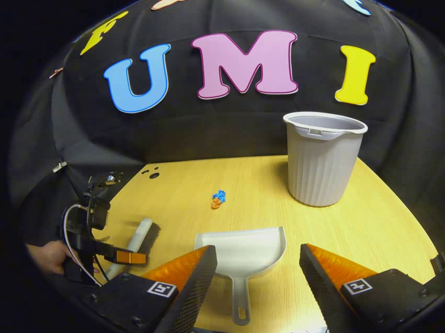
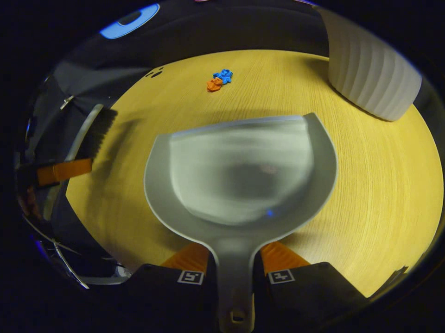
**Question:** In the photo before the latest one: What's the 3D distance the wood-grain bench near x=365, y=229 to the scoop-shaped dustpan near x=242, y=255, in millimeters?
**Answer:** 317 mm.

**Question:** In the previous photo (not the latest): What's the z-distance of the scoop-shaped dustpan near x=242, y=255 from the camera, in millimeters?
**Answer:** 312 mm.

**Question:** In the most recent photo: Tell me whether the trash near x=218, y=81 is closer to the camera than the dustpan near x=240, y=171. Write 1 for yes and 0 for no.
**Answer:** 0

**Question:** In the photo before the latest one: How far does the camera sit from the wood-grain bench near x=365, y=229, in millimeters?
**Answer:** 274 mm.

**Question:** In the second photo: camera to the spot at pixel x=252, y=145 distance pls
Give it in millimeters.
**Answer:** 163 mm.

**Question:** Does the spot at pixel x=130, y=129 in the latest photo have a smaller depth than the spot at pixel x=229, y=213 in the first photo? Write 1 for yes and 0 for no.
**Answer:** 1

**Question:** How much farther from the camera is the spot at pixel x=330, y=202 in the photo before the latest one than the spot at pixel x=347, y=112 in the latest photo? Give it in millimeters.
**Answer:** 218 mm.

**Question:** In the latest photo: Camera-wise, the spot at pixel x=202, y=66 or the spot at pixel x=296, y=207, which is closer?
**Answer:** The spot at pixel x=296, y=207.

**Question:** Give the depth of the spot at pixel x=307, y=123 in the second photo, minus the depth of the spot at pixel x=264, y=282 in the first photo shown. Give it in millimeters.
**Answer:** -92 mm.

